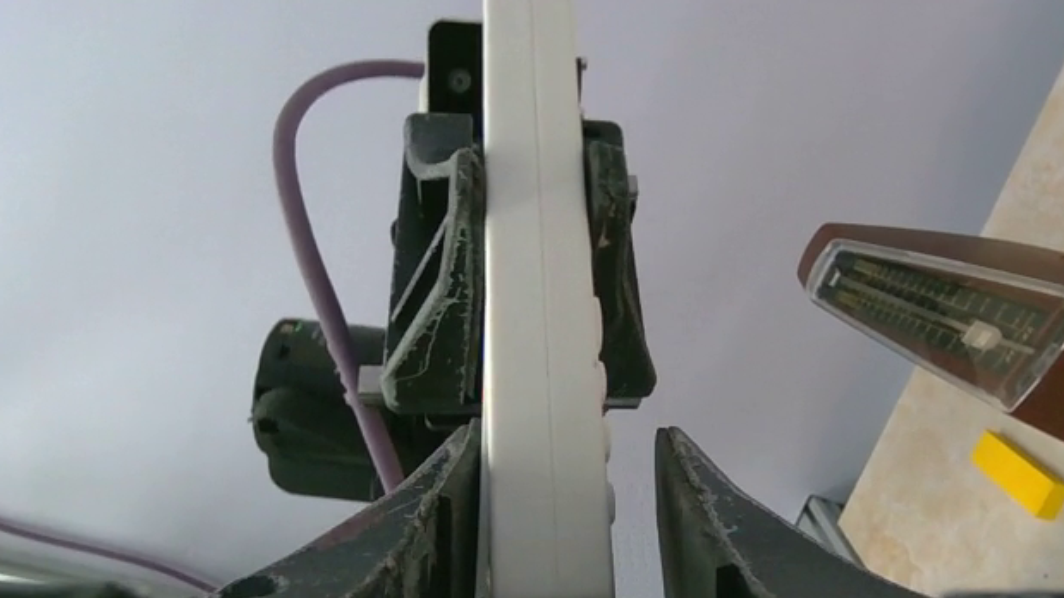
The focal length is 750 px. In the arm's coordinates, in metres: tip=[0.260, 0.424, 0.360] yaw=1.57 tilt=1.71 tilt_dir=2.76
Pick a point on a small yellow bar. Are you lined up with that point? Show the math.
Small yellow bar: at (1021, 475)
Going straight down, the gripper lands: right of the picture
Error right in the picture ~ -0.095 m
Error up in the picture ~ 0.257 m
Picture right, in the arm's axes = (cos(yaw), sin(yaw)) = (cos(1.57), sin(1.57)) = (0.001, 1.000)
Picture up, in the arm's axes = (-sin(yaw), cos(yaw)) = (-1.000, 0.001)
Move = error right * picture right + error up * picture up = -0.095 * (0.001, 1.000) + 0.257 * (-1.000, 0.001) = (-0.257, -0.095) m
Target = tip + move = (0.260, 0.424) + (-0.257, -0.095) = (0.003, 0.329) m
Distance to move = sqrt((-0.257)**2 + (-0.095)**2) = 0.274 m
Lined up (within 0.02 m)? 0.274 >= 0.02, so no
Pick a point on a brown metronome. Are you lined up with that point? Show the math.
Brown metronome: at (984, 325)
Going straight down, the gripper lands: right of the picture
Error right in the picture ~ -0.009 m
Error up in the picture ~ 0.242 m
Picture right, in the arm's axes = (cos(yaw), sin(yaw)) = (cos(1.57), sin(1.57)) = (0.001, 1.000)
Picture up, in the arm's axes = (-sin(yaw), cos(yaw)) = (-1.000, 0.001)
Move = error right * picture right + error up * picture up = -0.009 * (0.001, 1.000) + 0.242 * (-1.000, 0.001) = (-0.242, -0.009) m
Target = tip + move = (0.260, 0.424) + (-0.242, -0.009) = (0.018, 0.415) m
Distance to move = sqrt((-0.242)**2 + (-0.009)**2) = 0.242 m
Lined up (within 0.02 m)? 0.242 >= 0.02, so no
